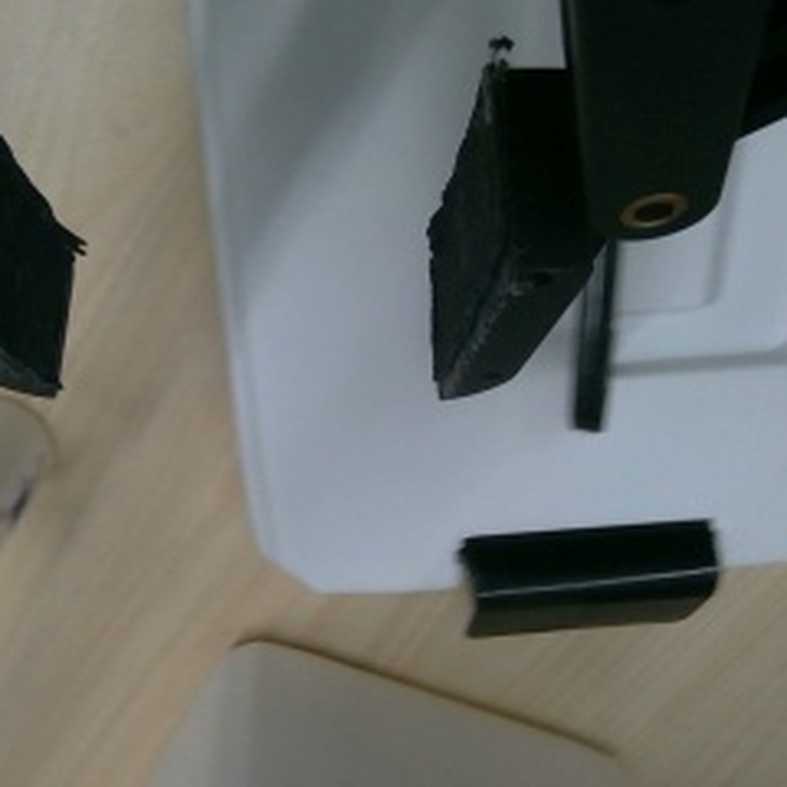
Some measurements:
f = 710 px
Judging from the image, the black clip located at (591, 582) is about 6.6 cm long.
